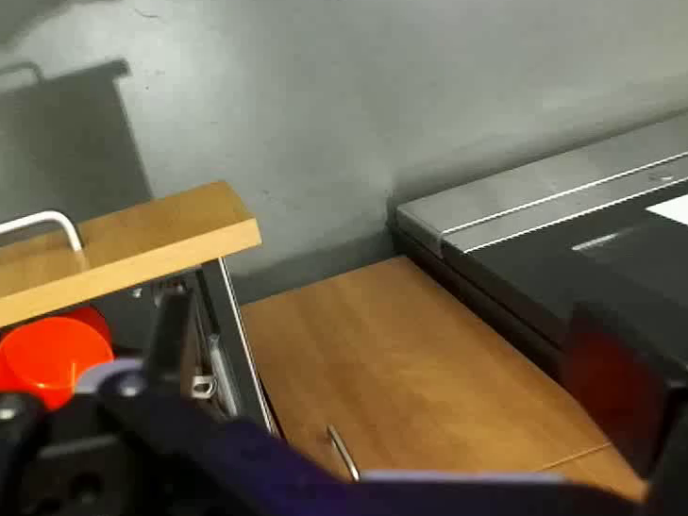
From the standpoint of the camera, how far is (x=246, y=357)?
0.53 meters

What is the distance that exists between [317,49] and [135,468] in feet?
4.05

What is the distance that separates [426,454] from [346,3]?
0.82 meters

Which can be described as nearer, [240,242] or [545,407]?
[240,242]

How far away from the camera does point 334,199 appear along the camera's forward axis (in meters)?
1.38

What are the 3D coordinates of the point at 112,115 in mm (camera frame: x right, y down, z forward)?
(-409, -253, 1183)

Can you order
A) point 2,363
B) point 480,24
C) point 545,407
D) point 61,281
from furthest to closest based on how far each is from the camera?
point 480,24 → point 545,407 → point 2,363 → point 61,281

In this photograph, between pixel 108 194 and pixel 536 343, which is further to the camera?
pixel 108 194

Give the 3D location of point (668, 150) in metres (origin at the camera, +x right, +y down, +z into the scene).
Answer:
(0.588, -0.198, 1.354)

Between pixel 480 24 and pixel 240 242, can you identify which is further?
pixel 480 24

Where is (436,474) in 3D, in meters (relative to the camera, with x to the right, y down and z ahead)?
(0.099, 0.238, 0.785)

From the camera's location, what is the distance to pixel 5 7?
1072 millimetres

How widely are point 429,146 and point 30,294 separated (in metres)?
1.08

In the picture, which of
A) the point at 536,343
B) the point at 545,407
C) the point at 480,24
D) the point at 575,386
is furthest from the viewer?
the point at 480,24

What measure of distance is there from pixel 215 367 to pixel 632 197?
0.87 metres

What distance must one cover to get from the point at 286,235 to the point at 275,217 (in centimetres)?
4.5

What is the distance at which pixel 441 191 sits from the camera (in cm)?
145.1

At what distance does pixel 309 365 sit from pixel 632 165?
0.71 m

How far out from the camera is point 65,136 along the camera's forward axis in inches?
46.00

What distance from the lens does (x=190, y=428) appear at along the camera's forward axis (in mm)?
98

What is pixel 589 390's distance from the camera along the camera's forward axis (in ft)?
0.52

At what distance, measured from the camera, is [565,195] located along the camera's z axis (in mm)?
1252

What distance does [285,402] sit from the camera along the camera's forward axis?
97.0cm
